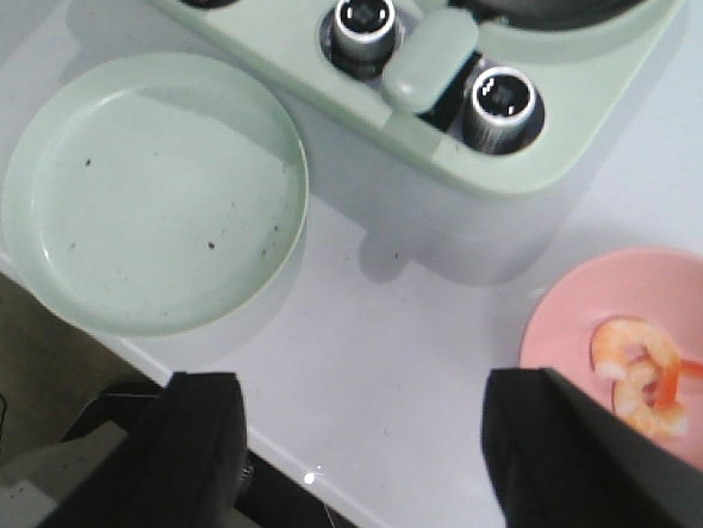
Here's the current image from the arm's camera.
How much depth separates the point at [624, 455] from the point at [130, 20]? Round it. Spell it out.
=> Thirteen inches
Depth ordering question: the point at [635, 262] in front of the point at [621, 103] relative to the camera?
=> Yes
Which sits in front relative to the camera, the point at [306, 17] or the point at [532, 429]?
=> The point at [532, 429]
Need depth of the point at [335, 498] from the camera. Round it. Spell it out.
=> Thirteen inches
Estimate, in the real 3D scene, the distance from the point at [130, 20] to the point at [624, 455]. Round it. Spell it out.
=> Sixteen inches
